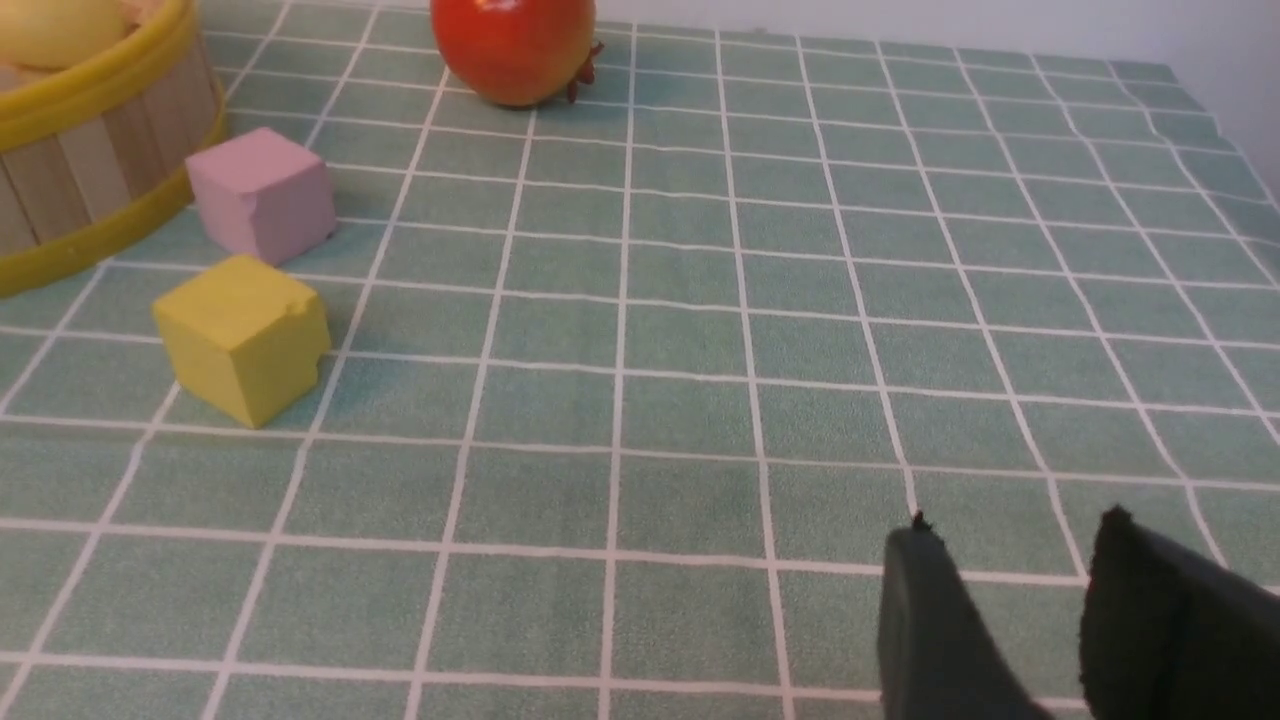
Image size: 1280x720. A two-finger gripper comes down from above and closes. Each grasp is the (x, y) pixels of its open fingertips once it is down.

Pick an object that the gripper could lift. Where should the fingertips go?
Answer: [[126, 421], [347, 301]]

